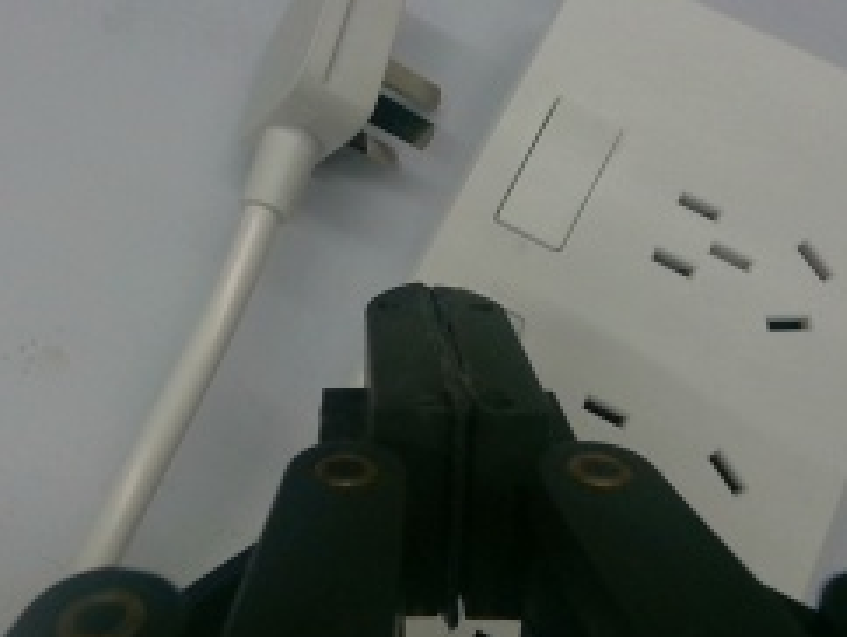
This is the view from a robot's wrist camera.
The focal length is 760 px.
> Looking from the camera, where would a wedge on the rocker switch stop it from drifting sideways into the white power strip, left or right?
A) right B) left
A) right
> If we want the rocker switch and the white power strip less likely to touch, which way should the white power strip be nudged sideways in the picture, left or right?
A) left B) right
B) right
